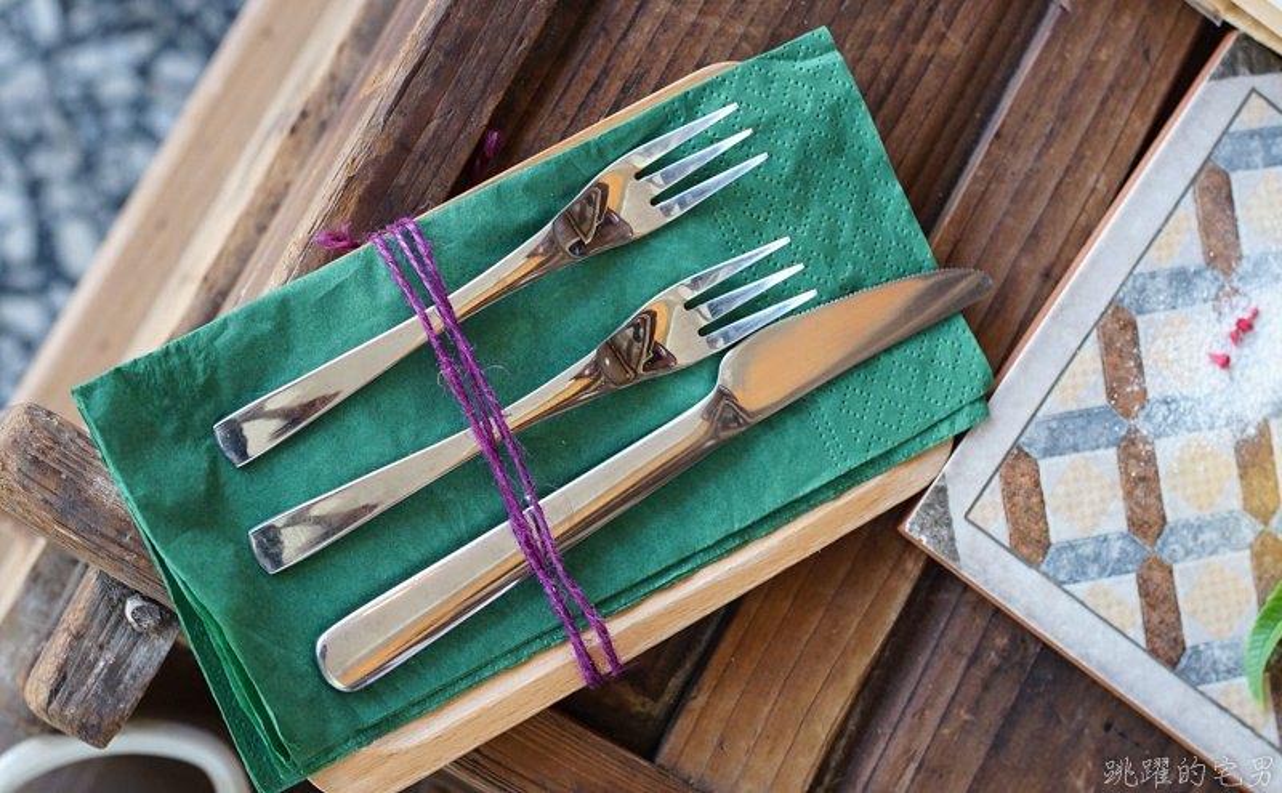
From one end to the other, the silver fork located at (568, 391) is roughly 6.8 in.
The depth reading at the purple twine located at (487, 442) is 12.7 in.
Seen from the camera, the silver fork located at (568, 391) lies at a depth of 13.1 in.
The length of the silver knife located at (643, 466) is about 8.6 in.
